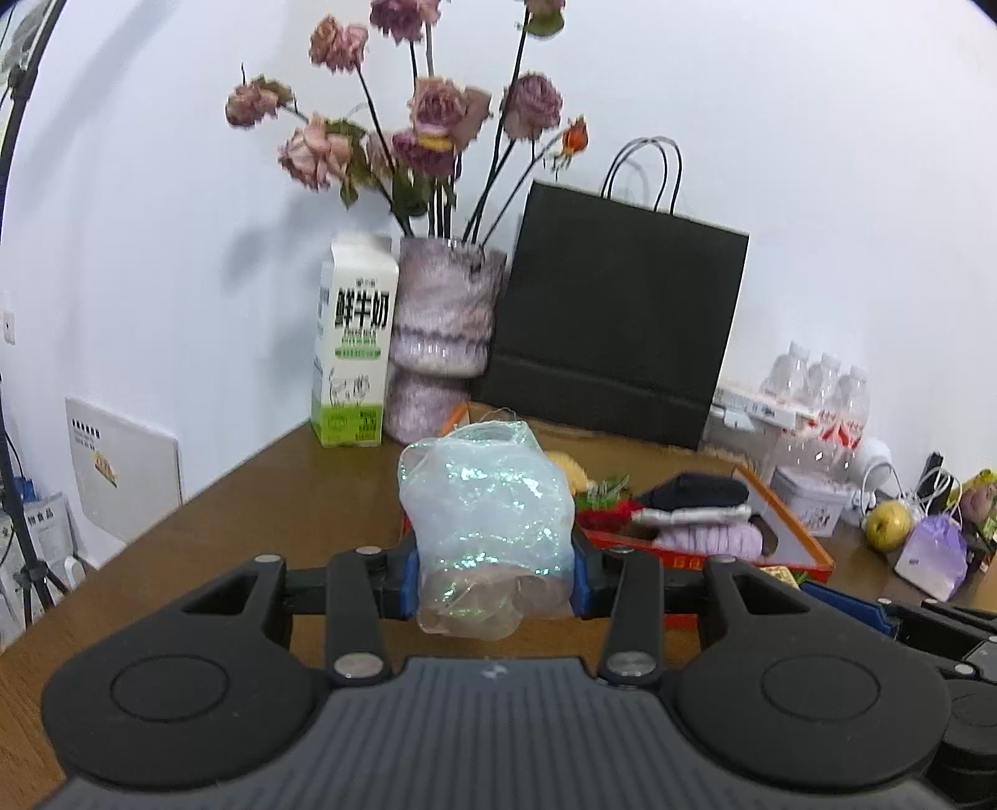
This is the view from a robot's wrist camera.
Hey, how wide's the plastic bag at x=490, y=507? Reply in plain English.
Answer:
About 4.2 cm across.
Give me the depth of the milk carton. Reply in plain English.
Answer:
The milk carton sits about 45.1 cm away.
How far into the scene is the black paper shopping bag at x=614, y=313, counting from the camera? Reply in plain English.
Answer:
Estimated at 48.2 cm.
